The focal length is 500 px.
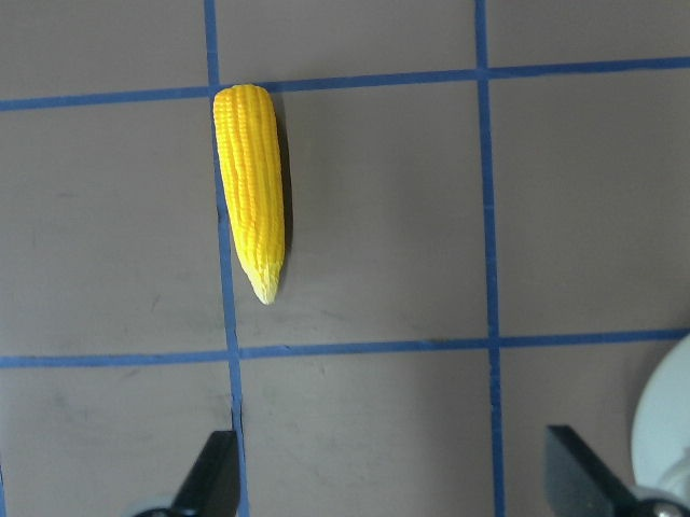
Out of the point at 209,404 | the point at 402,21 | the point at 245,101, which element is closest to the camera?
the point at 245,101

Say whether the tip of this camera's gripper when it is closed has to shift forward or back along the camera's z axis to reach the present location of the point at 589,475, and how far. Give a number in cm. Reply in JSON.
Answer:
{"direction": "back", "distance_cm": 4.3}

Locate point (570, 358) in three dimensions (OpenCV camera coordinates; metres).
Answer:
(0.201, 0.091, 0.452)

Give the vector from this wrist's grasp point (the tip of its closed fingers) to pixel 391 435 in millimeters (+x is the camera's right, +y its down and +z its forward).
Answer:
(27, 107, 304)

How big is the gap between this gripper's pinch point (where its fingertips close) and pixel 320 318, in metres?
0.30

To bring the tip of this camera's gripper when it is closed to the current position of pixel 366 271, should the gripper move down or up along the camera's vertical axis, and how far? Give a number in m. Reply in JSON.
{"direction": "up", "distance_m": 0.045}

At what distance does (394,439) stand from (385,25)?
376 millimetres

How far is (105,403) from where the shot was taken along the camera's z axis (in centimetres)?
47.3

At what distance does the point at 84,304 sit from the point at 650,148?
53.3cm

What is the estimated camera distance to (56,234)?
464 mm

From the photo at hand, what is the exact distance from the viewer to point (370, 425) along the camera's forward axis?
0.46 m

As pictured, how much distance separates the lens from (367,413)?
1.522ft

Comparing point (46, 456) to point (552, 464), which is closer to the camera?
point (552, 464)

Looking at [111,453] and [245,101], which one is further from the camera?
[111,453]

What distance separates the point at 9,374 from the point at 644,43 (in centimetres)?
65.6

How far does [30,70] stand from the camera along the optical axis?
1.493 feet

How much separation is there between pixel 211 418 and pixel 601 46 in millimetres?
486

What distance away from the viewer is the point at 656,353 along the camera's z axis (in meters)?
0.45

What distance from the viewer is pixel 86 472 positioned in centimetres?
47.8

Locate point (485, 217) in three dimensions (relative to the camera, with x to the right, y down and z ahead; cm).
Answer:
(12.2, -3.7, 44.7)

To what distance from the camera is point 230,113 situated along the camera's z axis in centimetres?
40.7

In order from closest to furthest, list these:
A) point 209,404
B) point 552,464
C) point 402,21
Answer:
point 552,464 < point 402,21 < point 209,404

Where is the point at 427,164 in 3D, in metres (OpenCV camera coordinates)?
(0.070, -0.084, 0.446)

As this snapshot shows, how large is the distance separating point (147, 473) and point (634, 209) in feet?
1.68

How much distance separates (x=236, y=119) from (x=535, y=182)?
0.26 meters

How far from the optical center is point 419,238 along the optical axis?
45.1 cm
